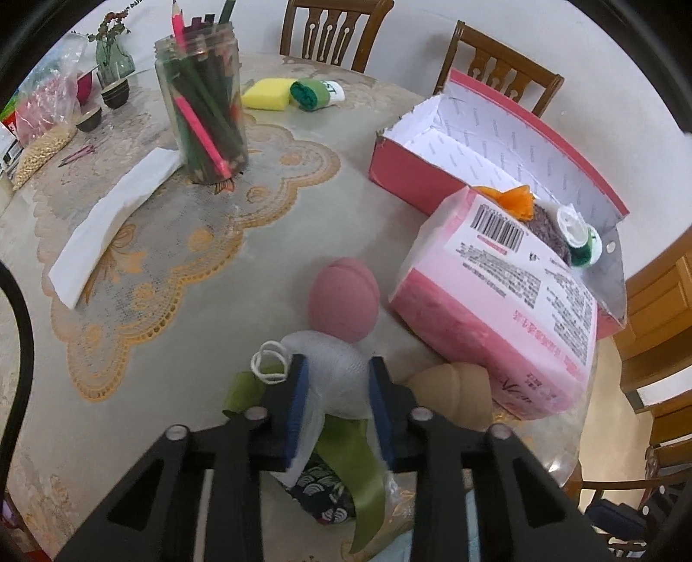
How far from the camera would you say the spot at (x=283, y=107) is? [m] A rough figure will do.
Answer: approximately 0.26 m
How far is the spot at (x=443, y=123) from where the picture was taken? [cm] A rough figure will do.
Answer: approximately 26 cm
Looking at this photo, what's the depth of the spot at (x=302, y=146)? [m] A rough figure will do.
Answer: approximately 0.23 m
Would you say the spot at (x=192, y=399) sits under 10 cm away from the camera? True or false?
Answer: false
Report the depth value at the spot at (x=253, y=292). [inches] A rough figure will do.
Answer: approximately 6 in
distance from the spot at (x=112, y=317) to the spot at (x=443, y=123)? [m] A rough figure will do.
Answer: approximately 0.40 m
